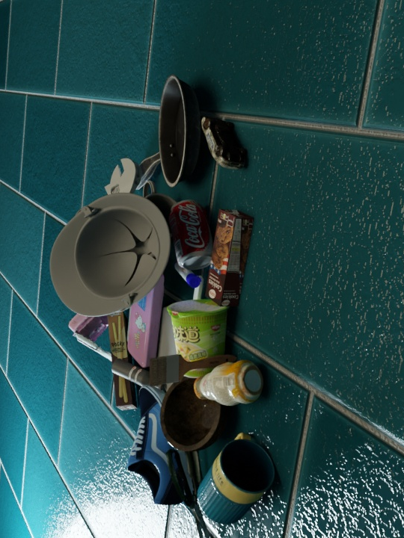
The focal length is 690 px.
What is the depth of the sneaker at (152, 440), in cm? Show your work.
Edges: (140, 387), (180, 503)
Real span across the line of sight ≈ 21.9 cm
Span in the image = sqrt((180 - 140)^2 + (503 - 387)^2) = 123 px
Depth = focal length * real span / span in the image = 690 * 21.9 / 123 = 122.9 cm
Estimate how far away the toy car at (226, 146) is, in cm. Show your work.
Edges: (212, 118), (236, 169)
Real span across the line of sight ≈ 8.7 cm
Span in the image = sqrt((236 - 212)^2 + (169 - 118)^2) = 56 px
Depth = focal length * real span / span in the image = 690 * 8.7 / 56 = 107.2 cm
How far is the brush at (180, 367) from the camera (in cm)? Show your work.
Edges: (148, 374), (235, 356)
Real span across the line of sight ≈ 13.3 cm
Span in the image = sqrt((235 - 148)^2 + (374 - 356)^2) = 89 px
Depth = focal length * real span / span in the image = 690 * 13.3 / 89 = 103.1 cm
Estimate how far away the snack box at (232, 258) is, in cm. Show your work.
Edges: (236, 210), (219, 305)
Real span across the line of sight ≈ 14.8 cm
Span in the image = sqrt((236 - 219)^2 + (305 - 210)^2) = 97 px
Depth = focal length * real span / span in the image = 690 * 14.8 / 97 = 105.3 cm
